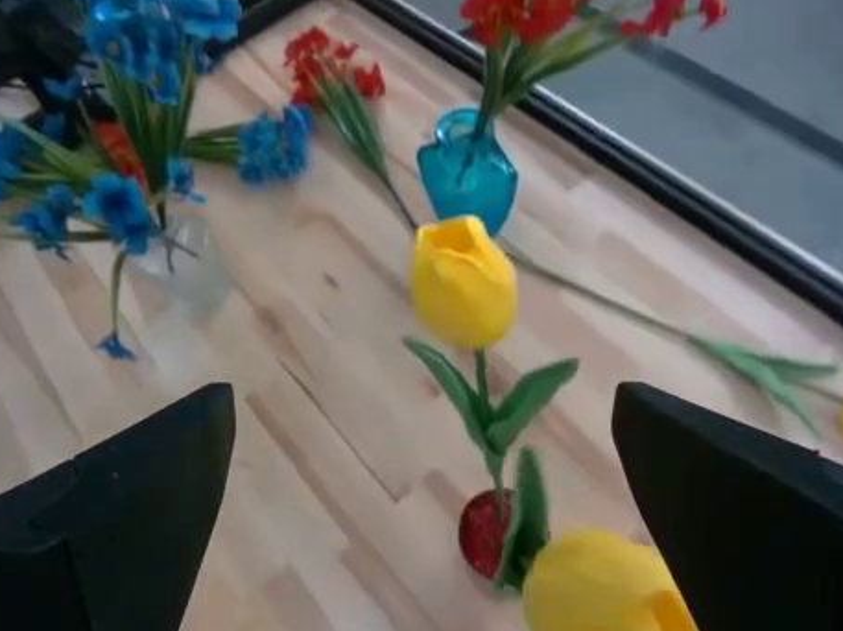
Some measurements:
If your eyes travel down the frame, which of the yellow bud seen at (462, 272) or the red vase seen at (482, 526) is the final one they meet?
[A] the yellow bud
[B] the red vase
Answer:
[B] the red vase
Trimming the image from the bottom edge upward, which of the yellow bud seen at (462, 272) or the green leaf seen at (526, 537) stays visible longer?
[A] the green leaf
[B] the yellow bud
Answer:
[B] the yellow bud
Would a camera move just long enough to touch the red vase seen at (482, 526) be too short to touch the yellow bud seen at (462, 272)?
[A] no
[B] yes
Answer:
[A] no
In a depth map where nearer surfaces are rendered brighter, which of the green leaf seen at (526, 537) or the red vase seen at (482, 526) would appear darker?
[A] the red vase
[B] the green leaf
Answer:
[A] the red vase
